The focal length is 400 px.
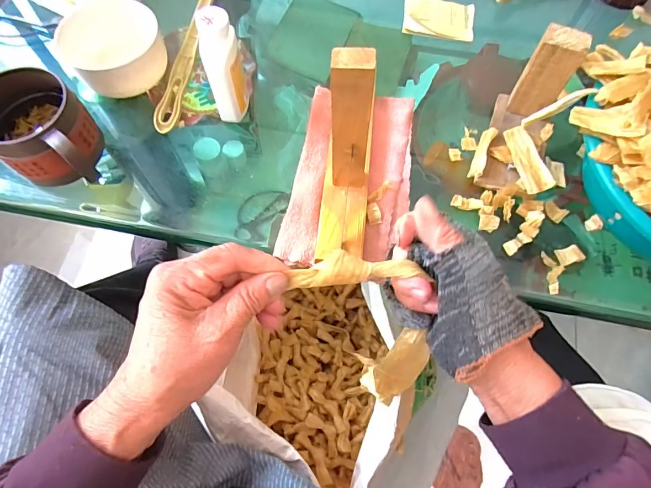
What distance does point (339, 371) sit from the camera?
0.693 m

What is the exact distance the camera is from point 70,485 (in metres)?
0.207

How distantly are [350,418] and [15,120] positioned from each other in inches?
23.57

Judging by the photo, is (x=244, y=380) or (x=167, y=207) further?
(x=167, y=207)

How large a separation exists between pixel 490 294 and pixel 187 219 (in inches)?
25.58

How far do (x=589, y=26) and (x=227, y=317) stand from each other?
0.702 m

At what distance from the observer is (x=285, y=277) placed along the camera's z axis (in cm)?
25.9

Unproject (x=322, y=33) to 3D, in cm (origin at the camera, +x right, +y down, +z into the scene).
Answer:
(-0.6, -46.6, 88.6)

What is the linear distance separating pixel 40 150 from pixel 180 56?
206mm

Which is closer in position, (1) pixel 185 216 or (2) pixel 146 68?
(2) pixel 146 68

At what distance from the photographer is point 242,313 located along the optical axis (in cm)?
23.9

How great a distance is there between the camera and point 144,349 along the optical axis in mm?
221

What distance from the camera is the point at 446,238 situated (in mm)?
253

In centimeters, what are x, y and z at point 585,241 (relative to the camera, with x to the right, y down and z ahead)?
(46.8, -0.4, 72.2)

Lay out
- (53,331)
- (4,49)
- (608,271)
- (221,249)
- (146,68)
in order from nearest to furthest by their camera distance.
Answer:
(221,249) → (53,331) → (146,68) → (4,49) → (608,271)

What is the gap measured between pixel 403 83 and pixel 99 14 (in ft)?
1.858

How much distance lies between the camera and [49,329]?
380 mm

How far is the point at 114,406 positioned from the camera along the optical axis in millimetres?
219

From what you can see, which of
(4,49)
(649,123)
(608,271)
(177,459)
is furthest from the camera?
(608,271)

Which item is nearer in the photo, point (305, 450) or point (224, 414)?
point (224, 414)

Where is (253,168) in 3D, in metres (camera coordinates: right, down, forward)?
(-0.142, -0.148, 0.788)

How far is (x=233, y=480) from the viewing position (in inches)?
17.60
